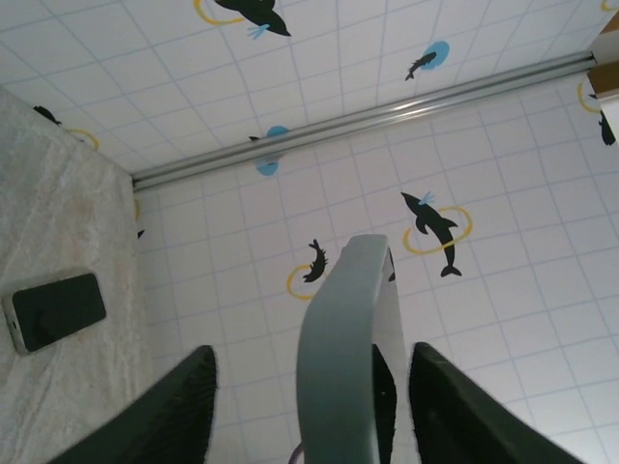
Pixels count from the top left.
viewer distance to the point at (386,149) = 773 millimeters.
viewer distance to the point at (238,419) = 687 millimeters.
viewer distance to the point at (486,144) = 751 millimeters.
